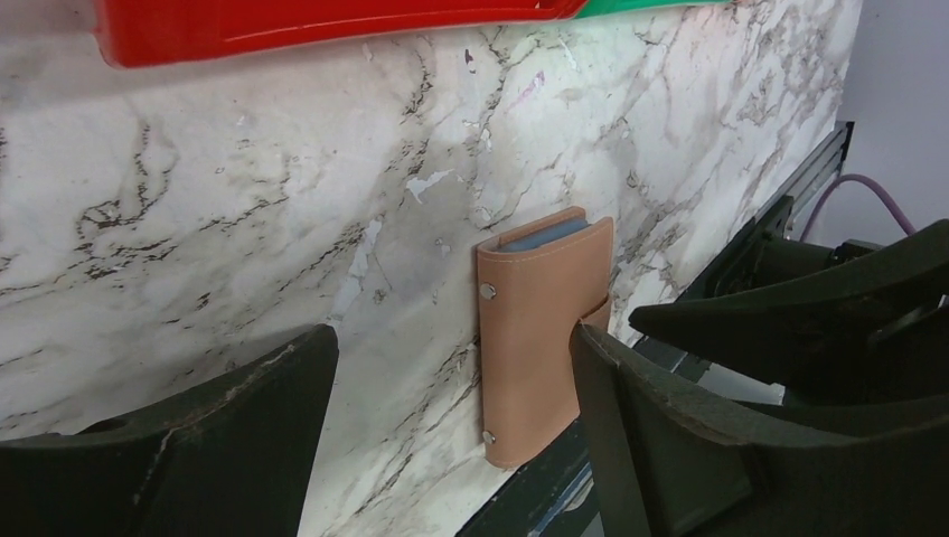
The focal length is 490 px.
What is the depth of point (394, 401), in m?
0.182
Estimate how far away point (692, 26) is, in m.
0.264
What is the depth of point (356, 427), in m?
0.172
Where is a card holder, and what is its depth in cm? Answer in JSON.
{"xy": [542, 284], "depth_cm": 19.4}
